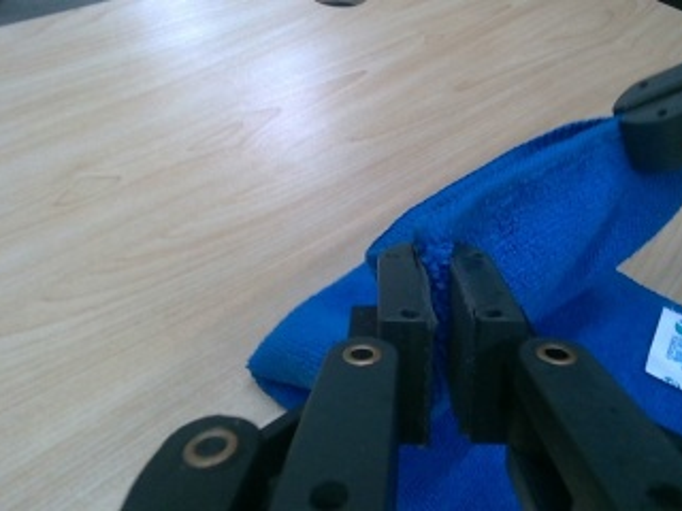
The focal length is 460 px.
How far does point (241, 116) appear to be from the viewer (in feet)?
0.931

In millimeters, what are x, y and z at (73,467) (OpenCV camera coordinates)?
(-90, 72, 164)

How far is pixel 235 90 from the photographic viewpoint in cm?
30.0

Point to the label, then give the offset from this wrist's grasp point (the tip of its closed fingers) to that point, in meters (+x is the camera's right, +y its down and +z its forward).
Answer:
[678, 352], offset (0.125, 0.034, 0.072)

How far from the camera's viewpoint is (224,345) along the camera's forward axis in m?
0.192

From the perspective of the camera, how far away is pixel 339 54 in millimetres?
330

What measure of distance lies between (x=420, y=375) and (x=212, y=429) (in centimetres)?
3.2

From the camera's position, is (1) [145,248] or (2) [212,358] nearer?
(2) [212,358]

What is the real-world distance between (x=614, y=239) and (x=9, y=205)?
0.870ft

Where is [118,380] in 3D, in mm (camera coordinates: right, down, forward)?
(-84, 47, 183)

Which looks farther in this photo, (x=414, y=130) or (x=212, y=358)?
(x=414, y=130)

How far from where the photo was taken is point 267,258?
219 millimetres

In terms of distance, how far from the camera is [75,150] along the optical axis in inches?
10.28

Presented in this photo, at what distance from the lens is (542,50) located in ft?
1.137

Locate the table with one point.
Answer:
(145,160)

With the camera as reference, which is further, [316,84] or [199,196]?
[316,84]

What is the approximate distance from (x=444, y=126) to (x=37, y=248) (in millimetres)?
224

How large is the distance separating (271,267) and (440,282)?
0.136 meters

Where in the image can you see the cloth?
(557, 224)

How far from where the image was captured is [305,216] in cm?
23.6
